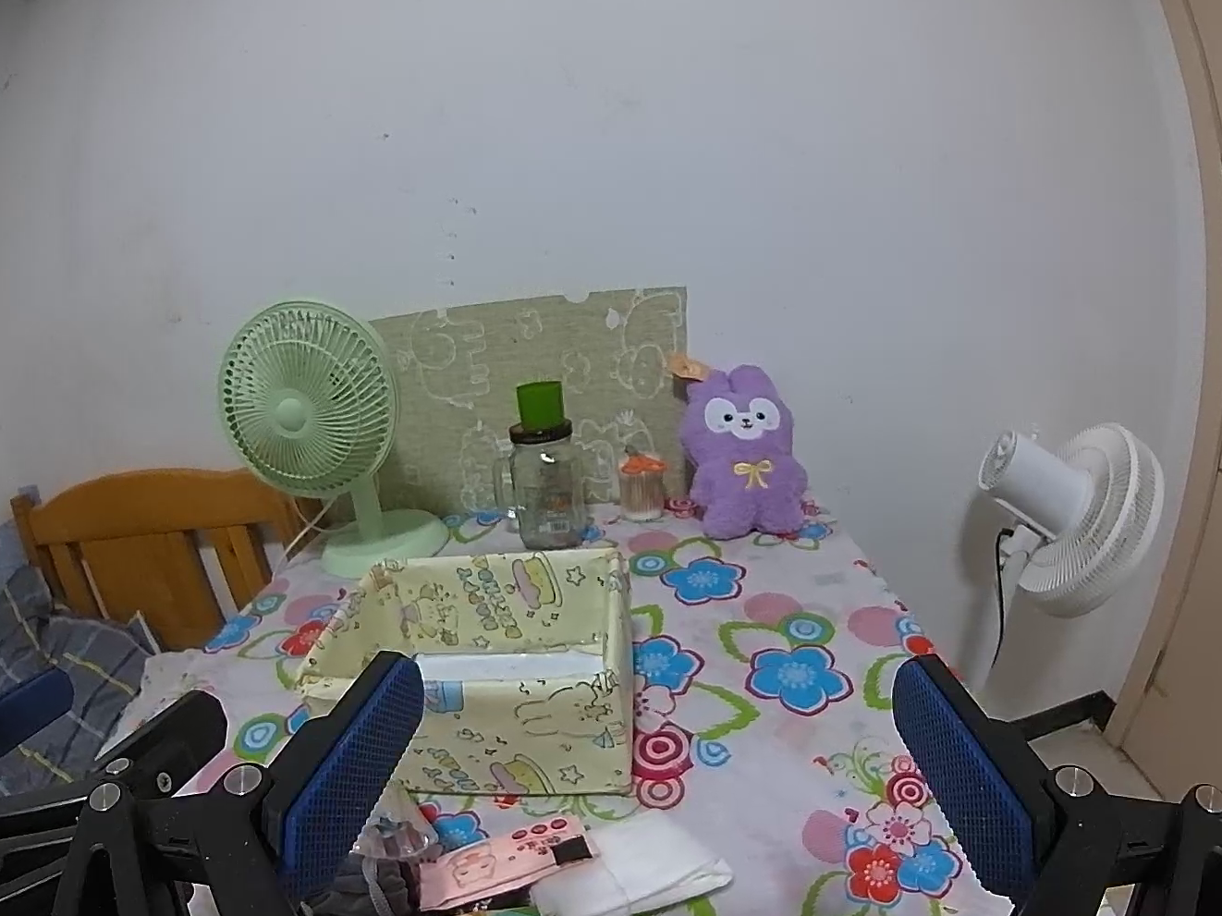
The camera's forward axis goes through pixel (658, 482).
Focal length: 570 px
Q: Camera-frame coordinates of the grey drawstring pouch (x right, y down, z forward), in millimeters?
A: (-135, 184, 193)
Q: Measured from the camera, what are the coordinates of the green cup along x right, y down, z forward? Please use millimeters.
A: (-125, -98, 603)
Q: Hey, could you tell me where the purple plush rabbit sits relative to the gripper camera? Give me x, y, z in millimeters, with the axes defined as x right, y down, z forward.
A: (101, -46, 642)
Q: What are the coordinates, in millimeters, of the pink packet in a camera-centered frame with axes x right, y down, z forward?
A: (-76, 177, 227)
